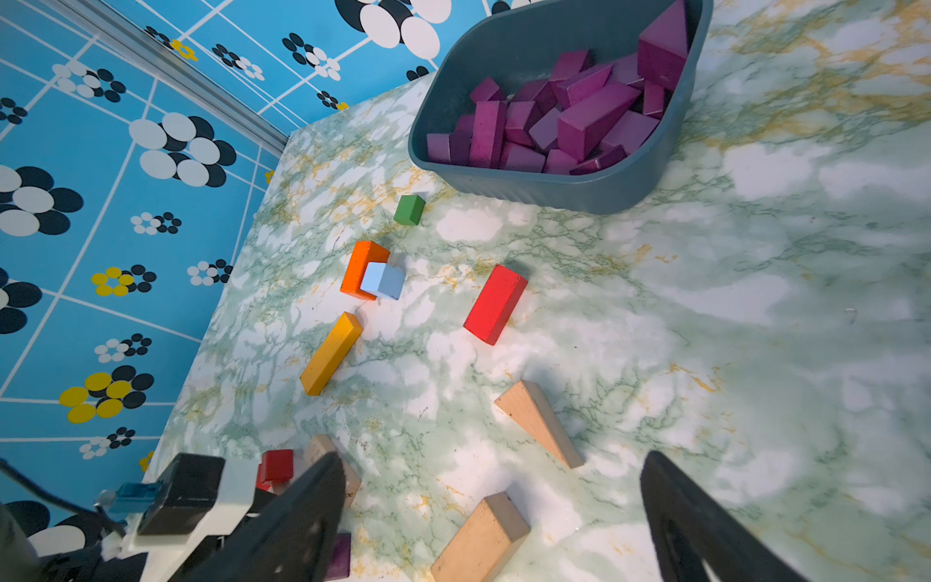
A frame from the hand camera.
Looking at the image, is the yellow bar @ (x=330, y=352) situated on the gripper's left or right?
left
Should the end effector go left or right so it's aligned with the storage bin @ (x=553, y=195)?
right
From the fingertips, how far forward (along the gripper axis) is the storage bin @ (x=553, y=195)?
19.2 centimetres
How far is the yellow bar @ (x=330, y=352) beyond where the jaws currently end, along the gripper axis?
22.5 centimetres
